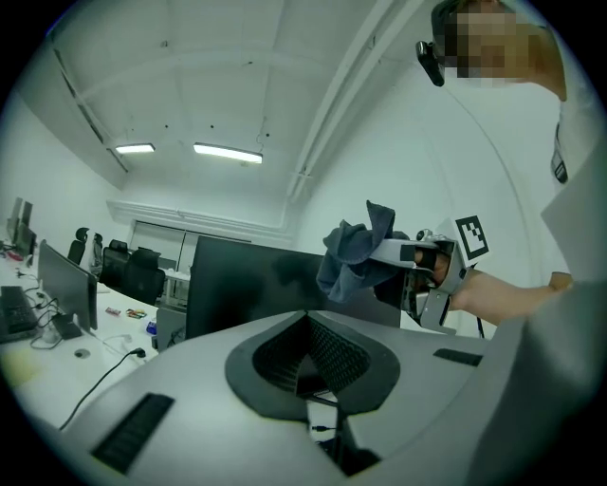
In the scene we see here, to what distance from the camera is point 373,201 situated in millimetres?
1079

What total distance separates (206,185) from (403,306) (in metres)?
4.201

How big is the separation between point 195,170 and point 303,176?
111.24 inches

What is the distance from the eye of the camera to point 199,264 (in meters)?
0.243

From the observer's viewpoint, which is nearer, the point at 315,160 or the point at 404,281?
the point at 404,281

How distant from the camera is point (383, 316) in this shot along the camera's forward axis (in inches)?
14.96

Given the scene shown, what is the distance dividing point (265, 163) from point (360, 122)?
7.136 ft

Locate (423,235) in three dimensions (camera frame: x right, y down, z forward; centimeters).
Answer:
(18.9, -1.0, 19.0)

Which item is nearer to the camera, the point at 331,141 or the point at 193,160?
the point at 331,141

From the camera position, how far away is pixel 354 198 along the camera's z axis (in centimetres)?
138.3

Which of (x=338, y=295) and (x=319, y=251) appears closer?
(x=338, y=295)

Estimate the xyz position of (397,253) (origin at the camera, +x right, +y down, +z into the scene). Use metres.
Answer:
(0.108, 0.014, 0.150)

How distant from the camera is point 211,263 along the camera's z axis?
252mm

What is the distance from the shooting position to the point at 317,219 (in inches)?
93.57

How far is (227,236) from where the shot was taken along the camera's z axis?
10.858ft

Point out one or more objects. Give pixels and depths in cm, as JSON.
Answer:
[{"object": "cloth", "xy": [351, 257], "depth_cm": 15.2}, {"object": "monitor", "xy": [248, 286], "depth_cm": 26.9}]

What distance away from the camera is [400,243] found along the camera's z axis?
0.494 feet

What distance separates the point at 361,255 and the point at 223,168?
3.838 m
